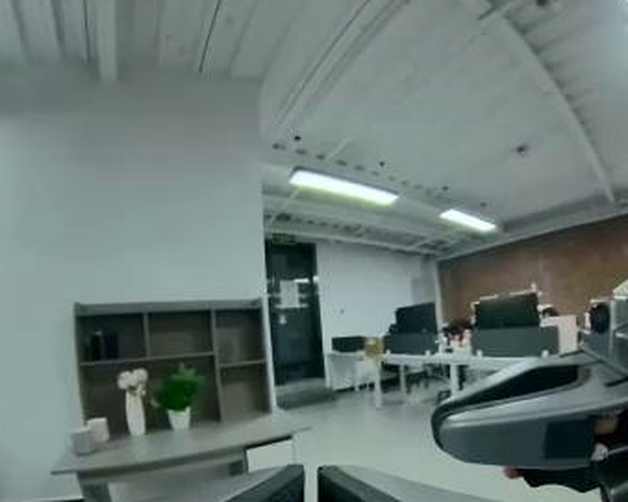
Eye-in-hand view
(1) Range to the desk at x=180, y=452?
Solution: 2.4 ft
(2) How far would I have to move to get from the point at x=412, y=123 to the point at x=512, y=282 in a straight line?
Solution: 12.0 ft
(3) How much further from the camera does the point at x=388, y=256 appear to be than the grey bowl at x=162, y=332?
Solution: not in view
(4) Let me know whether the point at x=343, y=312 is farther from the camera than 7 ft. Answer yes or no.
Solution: yes
